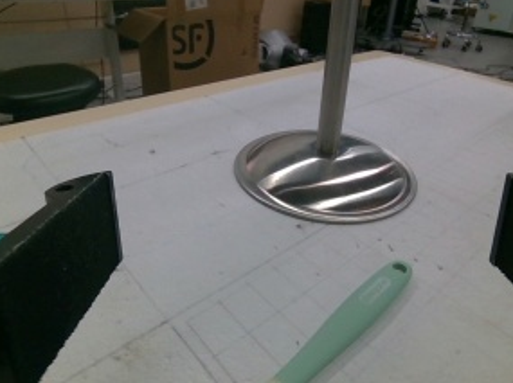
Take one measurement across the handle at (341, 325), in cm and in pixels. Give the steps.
True size ≈ 1.6 cm
Edges: (332, 316), (356, 340)
Size in the image = √((356 − 332)² + (340 − 316)²) = 34 px
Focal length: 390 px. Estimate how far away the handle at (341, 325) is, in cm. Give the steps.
Distance = focal length × true size ÷ size in the image = 390 × 1.6 ÷ 34 = 18.4 cm
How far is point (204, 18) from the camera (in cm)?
170.4
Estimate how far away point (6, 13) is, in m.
1.880
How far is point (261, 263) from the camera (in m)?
0.228
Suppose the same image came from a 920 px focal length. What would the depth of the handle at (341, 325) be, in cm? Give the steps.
Distance = focal length × true size ÷ size in the image = 920 × 1.6 ÷ 34 = 43.3 cm
